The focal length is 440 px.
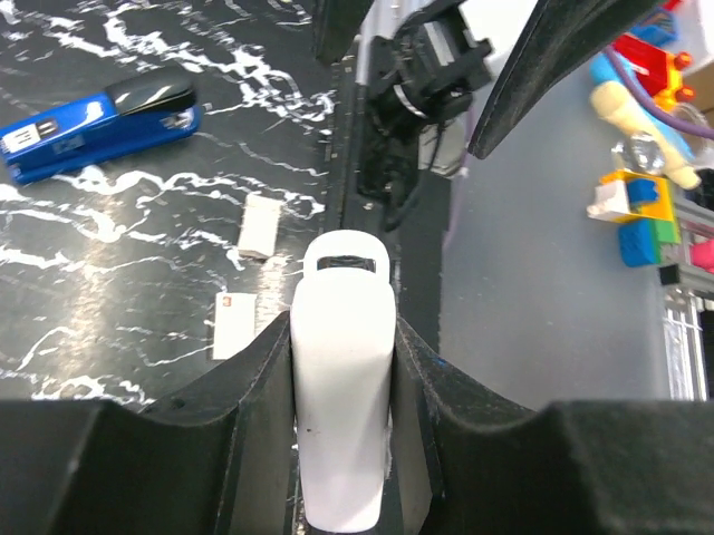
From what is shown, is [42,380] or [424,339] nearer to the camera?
[42,380]

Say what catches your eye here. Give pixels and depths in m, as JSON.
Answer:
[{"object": "white stapler", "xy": [340, 379], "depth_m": 0.118}, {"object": "blue stapler", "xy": [100, 117], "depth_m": 0.318}]

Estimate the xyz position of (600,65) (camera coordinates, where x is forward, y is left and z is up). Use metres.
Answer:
(0.634, -0.370, 0.302)

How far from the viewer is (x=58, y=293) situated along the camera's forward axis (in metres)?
0.326

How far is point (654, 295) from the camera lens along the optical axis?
2.038 feet

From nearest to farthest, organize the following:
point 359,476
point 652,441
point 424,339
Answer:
point 652,441 < point 359,476 < point 424,339

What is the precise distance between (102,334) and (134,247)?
7.3 centimetres

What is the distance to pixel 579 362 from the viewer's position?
1.749ft

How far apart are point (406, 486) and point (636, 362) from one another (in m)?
0.605

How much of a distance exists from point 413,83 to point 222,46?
0.630 ft

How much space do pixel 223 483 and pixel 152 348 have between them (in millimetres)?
317

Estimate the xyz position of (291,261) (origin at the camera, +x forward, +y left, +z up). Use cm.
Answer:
(40.6, 5.3, 0.9)

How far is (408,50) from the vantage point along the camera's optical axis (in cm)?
37.6

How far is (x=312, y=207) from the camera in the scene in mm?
426

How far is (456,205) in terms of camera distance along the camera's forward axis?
50.2cm

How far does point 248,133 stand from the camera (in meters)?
0.415

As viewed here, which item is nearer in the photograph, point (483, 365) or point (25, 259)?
point (25, 259)

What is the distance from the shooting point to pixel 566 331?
53.4cm
